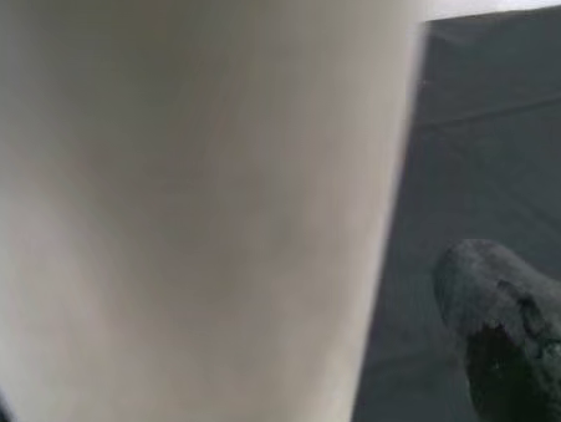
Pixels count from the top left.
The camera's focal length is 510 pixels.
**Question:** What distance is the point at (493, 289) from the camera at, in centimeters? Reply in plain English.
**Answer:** The distance from the camera to the point at (493, 289) is 7.9 cm.

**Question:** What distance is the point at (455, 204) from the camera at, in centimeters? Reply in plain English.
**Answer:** The distance from the camera to the point at (455, 204) is 33.7 cm.

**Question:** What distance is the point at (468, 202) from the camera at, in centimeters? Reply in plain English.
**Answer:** The distance from the camera to the point at (468, 202) is 34.1 cm.

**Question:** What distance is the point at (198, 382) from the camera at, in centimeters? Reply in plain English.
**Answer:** The distance from the camera to the point at (198, 382) is 5.9 cm.

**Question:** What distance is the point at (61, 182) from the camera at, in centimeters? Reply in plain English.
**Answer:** The distance from the camera to the point at (61, 182) is 5.0 cm.

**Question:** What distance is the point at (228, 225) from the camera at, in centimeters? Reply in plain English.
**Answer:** The distance from the camera to the point at (228, 225) is 5.5 cm.

